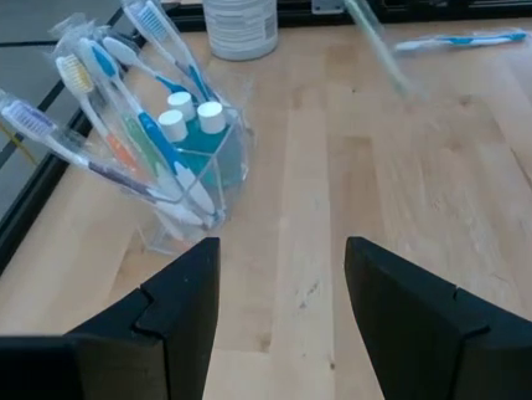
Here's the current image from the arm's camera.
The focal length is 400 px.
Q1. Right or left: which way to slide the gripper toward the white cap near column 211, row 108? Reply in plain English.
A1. Easy: left.

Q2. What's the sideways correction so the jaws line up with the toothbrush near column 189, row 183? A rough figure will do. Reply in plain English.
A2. 57 mm left, approximately.

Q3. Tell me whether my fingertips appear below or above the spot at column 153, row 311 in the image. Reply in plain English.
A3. The fingertips appear above the spot at column 153, row 311 in the image.

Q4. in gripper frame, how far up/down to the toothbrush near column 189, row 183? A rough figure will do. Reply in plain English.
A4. You'd move 63 mm down.

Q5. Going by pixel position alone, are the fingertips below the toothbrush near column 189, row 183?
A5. Yes.

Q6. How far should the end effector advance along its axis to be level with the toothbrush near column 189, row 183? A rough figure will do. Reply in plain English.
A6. About 223 mm along the axis.

